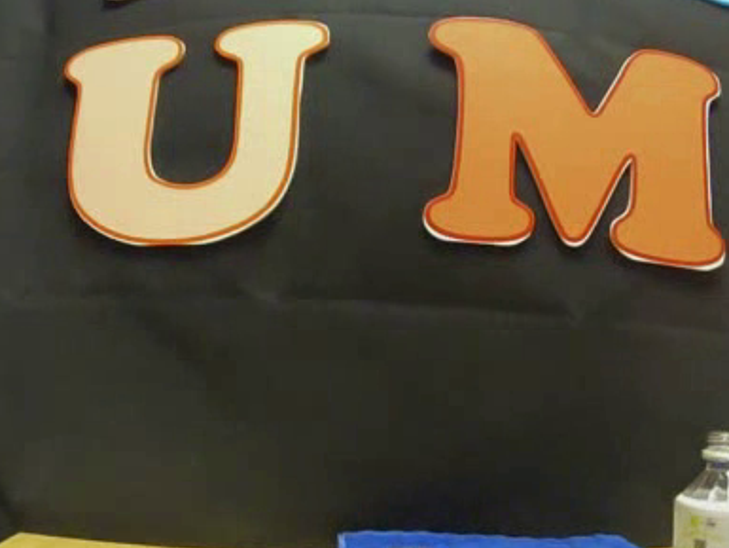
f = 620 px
Are the camera and the spot at (726,67) separated by more than 300 mm? Return a boolean. -> true
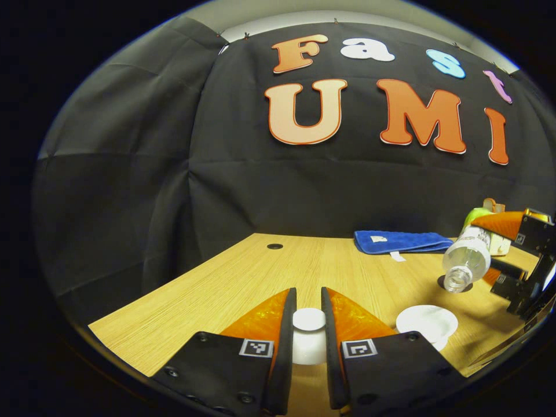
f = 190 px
Are the camera and the spot at (152,231) separated by more than 700 mm? Return a boolean. -> false
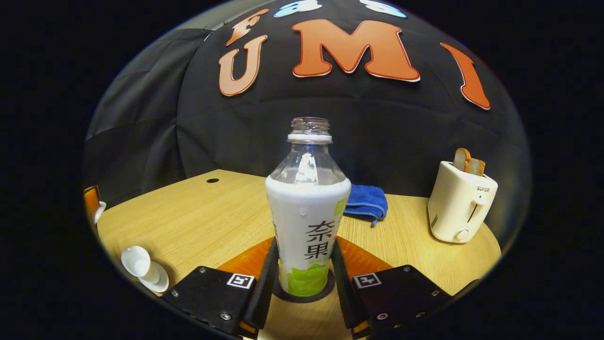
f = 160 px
Are the camera and the spot at (373,122) separated by more than 600 mm? Return a boolean. -> false
